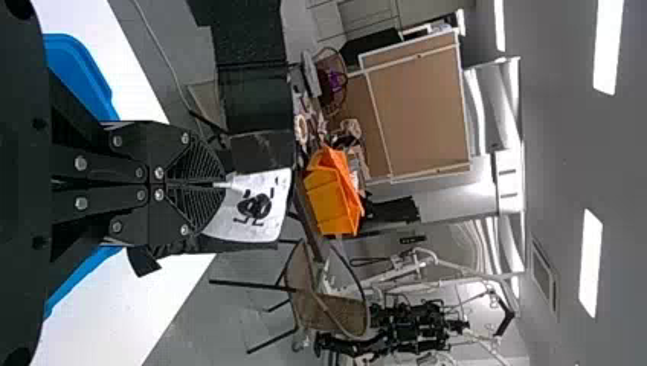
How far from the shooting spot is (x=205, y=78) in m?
2.228

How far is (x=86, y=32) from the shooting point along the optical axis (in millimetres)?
471

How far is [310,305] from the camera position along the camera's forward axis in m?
1.787

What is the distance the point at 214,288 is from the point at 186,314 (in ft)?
0.817

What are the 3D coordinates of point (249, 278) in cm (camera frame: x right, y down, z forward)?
(-53.9, 66.4, 227.0)

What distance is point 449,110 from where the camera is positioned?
3.245 meters

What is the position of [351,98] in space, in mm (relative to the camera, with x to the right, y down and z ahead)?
(239, -842, 3345)

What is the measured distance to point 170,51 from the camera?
76.27 inches

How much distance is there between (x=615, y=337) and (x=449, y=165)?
214.2 cm

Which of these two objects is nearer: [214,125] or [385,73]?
[214,125]

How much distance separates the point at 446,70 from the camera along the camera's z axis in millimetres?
3119

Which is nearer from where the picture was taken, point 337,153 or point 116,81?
point 116,81

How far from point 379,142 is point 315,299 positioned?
211.1 centimetres

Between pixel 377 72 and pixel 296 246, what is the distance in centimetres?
199.5

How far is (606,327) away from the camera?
3.116 metres

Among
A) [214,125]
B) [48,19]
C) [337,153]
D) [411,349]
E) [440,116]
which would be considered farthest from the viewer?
[440,116]

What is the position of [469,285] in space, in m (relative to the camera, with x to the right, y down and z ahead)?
(1.967, 1.456, 4.595)

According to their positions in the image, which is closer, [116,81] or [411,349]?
[116,81]

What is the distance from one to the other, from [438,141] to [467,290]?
95.57 inches

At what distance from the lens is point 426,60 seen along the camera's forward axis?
10.209 feet

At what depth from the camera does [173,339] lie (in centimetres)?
152.4

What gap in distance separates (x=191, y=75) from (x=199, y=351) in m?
1.610

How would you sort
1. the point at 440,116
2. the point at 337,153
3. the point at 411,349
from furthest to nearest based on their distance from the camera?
the point at 440,116, the point at 411,349, the point at 337,153
